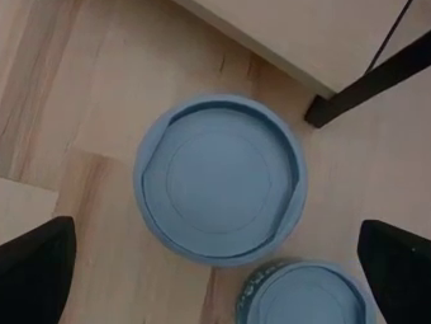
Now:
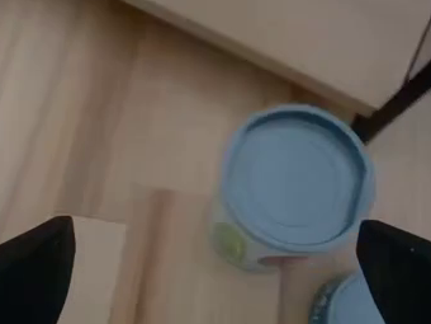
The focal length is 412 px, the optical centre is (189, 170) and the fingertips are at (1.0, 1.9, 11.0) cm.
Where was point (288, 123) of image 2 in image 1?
[223, 114]
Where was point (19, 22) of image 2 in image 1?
out of view
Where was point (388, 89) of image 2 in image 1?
[351, 75]
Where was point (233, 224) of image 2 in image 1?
[150, 219]
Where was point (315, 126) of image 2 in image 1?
[252, 120]
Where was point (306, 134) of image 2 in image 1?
[241, 127]
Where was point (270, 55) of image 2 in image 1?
[226, 18]
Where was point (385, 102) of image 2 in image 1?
[346, 87]
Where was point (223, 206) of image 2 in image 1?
[142, 197]
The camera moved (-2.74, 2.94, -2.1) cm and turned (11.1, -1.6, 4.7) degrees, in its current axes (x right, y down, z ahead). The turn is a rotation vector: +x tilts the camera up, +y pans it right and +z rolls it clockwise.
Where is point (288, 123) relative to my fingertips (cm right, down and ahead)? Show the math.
In image 1: (223, 114)
Lens distortion: small
With the camera's turn undone = (223, 114) rotated by (-11.1, 1.6, -4.7) degrees = (233, 191)
Parallax in y = 191 - 123 = 68 px
Pixels from centre = 191 - 170 = 21 px
Depth = (focal length × move down - pixels from centre × move ahead) / parallax = (412 × 2.94 - 21 × (-2.1)) / 68 = (1211.28 - (-44.1)) / 68 = 1255.38 / 68 = 18.5 cm
Right of the camera = (x - centre x) × depth / focal length = (288 - 189) × 18.5 / 412 = 4.4 cm
Down from the camera = (y - centre y) × depth / focal length = (123 - 170) × 18.5 / 412 = -2.1 cm
From the fingertips = (right, down, depth) - fingertips = (4.4, -2.1, 18.5) - (1.0, 1.9, 11.0) = (3.4, -4.0, 7.5) cm
Between the fingers? no
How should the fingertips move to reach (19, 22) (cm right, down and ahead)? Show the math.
In image 1: out of view, so can't triangulate
Estimated depth ≈ 29.5 cm
Right of the camera ≈ -12.3 cm
Down from the camera ≈ -10.7 cm
From the fingertips = (right, down, depth) - fingertips = (-12.3, -10.7, 29.5) - (1.0, 1.9, 11.0) = (-13.3, -12.6, 18.5) cm
Between the fingers? no
